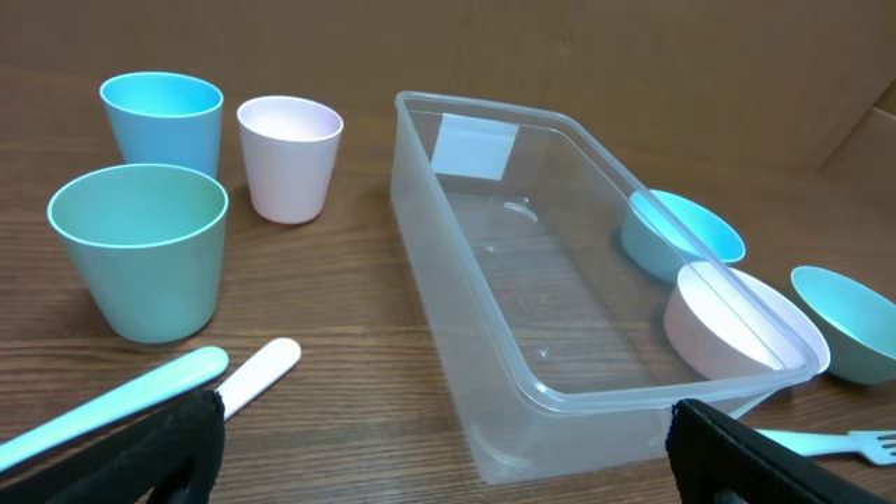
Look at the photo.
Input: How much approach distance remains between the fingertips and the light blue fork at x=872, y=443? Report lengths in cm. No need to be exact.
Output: 17 cm.
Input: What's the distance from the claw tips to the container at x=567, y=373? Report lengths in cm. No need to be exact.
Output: 25 cm.
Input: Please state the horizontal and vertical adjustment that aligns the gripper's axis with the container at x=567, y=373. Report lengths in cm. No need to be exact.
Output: Right 9 cm, down 15 cm.
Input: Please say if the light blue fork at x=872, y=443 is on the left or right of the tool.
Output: Right.
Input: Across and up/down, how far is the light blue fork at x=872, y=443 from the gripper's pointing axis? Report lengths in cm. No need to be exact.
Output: Right 32 cm, down 21 cm.
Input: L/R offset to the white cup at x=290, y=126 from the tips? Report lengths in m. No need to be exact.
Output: Left 0.13 m.
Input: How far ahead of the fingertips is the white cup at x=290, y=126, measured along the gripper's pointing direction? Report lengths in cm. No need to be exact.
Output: 31 cm.
